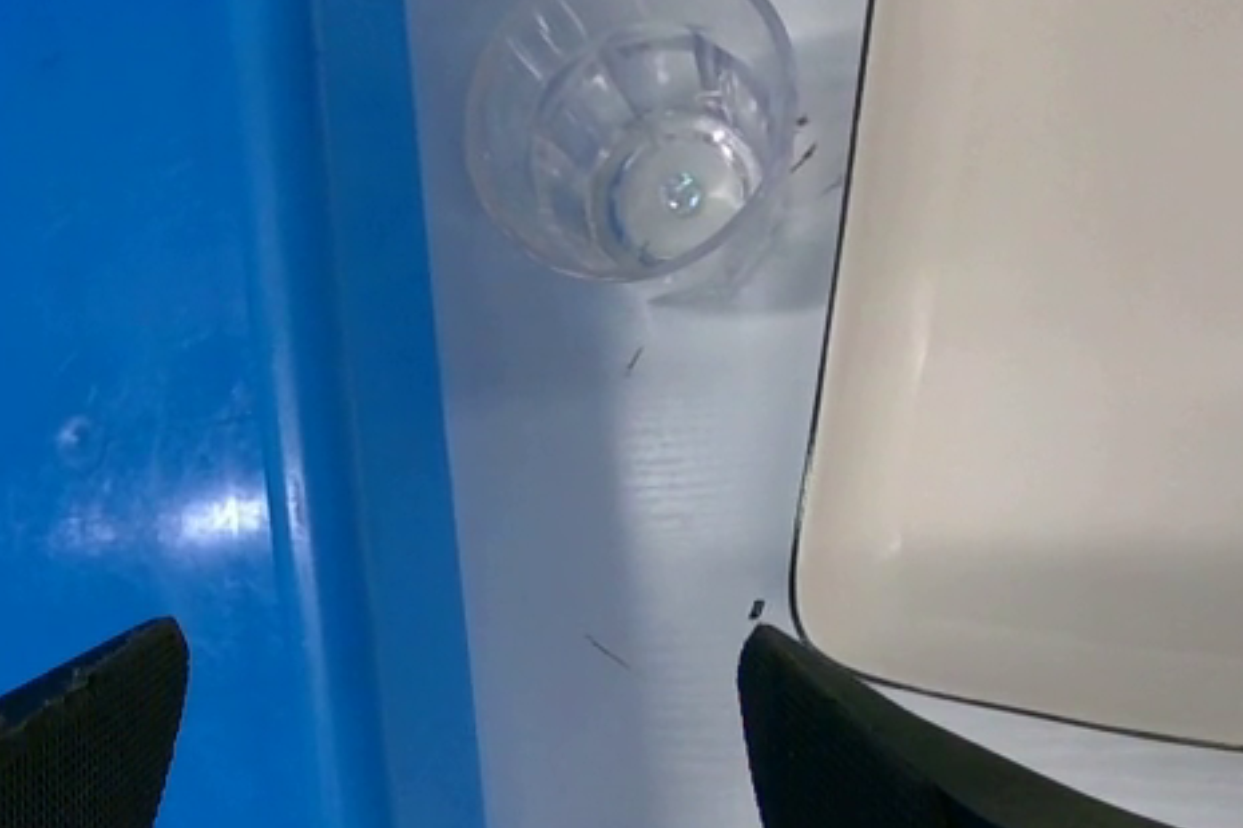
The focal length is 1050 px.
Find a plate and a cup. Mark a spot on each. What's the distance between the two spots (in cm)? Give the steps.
Plate: pixel (1091, 332), depth ≈ 29.8 cm
Cup: pixel (637, 102), depth ≈ 33.8 cm
Difference in the image plane ≈ 14.9 cm
Depth difference = 33.8 - 29.8 = 4.0 cm
Straight-line distance = √(difference in the image plane² + depth difference²) = √(14.9² + 4.0²) = 15.4 cm
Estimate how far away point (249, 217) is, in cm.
22.5
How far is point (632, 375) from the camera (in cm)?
34.3
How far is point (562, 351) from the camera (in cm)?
35.1
